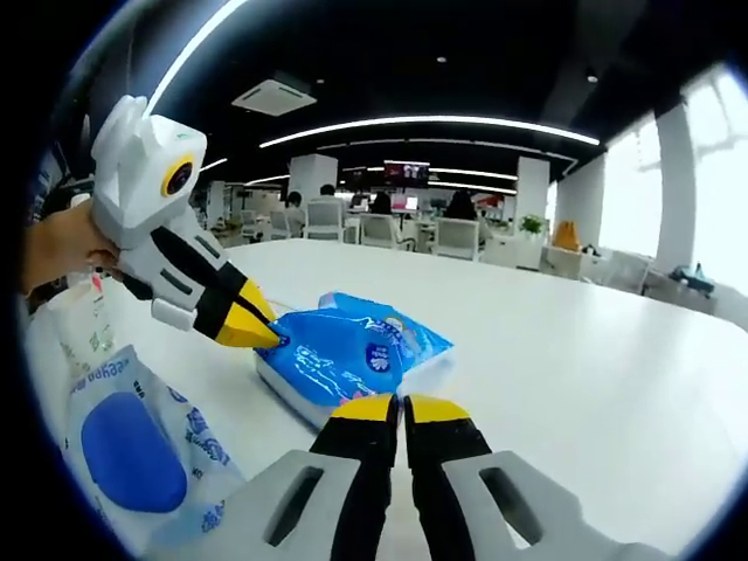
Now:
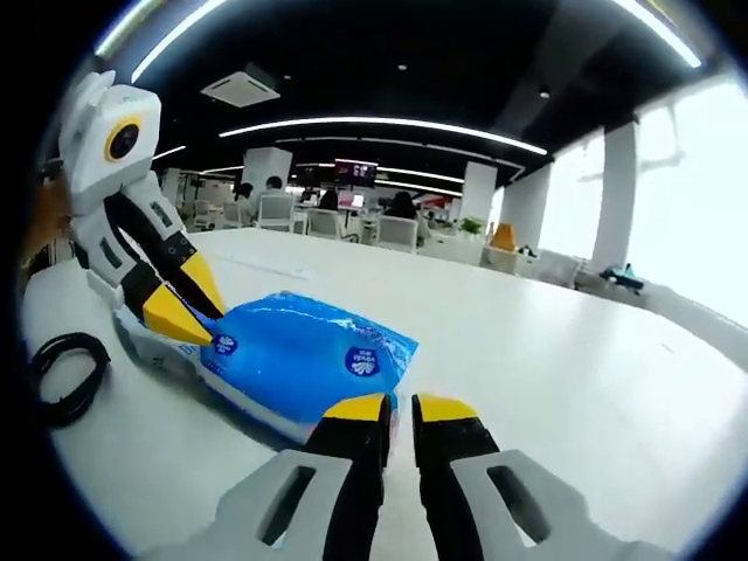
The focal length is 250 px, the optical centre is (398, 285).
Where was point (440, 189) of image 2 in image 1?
[493, 188]
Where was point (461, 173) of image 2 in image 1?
[513, 169]
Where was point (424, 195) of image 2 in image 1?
[477, 195]
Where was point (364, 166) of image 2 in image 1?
[415, 167]
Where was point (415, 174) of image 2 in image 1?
[465, 173]
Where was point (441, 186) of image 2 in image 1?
[493, 184]
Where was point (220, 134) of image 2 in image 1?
[260, 145]
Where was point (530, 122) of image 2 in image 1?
[578, 110]
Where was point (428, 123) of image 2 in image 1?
[472, 118]
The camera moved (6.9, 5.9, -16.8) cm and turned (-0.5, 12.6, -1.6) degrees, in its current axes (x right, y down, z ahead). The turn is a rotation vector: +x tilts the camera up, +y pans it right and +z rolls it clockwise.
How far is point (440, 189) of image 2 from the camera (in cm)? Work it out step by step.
Match in image 1: (493, 188)
Lens distortion: too large to triangulate
Estimated depth ≈ 496.0 cm
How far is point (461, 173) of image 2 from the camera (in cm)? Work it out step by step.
Match in image 1: (513, 169)
Lens distortion: too large to triangulate
Estimated depth ≈ 483.8 cm
